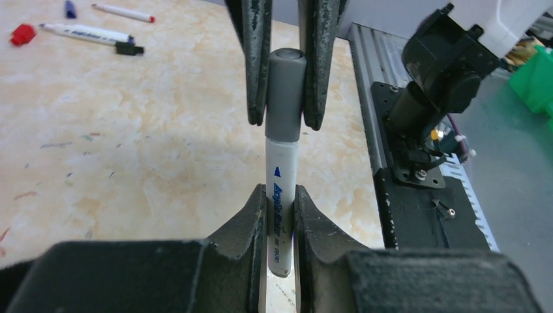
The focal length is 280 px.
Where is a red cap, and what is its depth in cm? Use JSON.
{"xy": [23, 34], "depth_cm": 33.2}
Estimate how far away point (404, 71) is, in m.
0.512
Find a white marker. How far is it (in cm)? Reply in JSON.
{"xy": [287, 59], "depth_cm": 8.4}
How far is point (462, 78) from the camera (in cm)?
28.1
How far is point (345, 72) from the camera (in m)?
0.475
